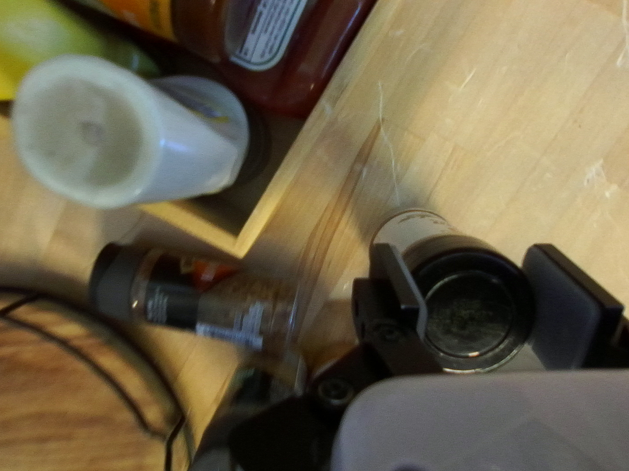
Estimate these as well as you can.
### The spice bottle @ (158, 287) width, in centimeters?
Looks like 3.9cm.

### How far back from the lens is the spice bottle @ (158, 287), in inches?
Roughly 9.6in.

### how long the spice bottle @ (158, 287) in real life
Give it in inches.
Roughly 4.4in.

